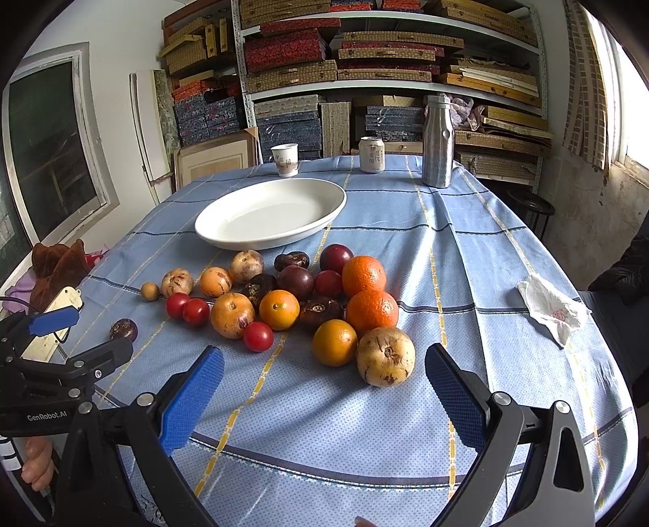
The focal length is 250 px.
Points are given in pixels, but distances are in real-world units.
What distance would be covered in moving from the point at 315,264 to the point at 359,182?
12.37 inches

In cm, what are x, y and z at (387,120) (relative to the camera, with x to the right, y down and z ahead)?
(34.9, -88.6, 119.0)

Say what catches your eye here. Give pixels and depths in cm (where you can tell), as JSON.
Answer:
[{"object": "white plate", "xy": [270, 213], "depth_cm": 42.9}, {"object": "crumpled tissue", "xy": [553, 310]}, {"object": "pale brown fruit", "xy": [385, 356], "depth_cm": 16.3}]

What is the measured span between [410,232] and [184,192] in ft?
2.17

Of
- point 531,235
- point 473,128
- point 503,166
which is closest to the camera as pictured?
point 531,235

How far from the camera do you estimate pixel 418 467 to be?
11.9cm

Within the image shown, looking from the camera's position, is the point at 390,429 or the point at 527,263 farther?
the point at 527,263

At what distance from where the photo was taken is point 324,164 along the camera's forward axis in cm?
66.9

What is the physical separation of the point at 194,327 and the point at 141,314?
10.6 centimetres

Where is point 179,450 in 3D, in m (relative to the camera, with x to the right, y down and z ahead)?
(-0.106, 0.126, 0.125)

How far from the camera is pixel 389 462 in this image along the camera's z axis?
4.92 inches

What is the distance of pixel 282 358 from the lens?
20.3 centimetres

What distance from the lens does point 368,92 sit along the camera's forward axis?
3.953 feet

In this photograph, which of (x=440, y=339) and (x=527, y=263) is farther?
(x=527, y=263)

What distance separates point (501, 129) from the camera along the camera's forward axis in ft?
3.19

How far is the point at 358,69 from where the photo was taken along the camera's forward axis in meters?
1.00

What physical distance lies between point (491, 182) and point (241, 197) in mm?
1487

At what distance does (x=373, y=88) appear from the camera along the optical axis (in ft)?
3.84
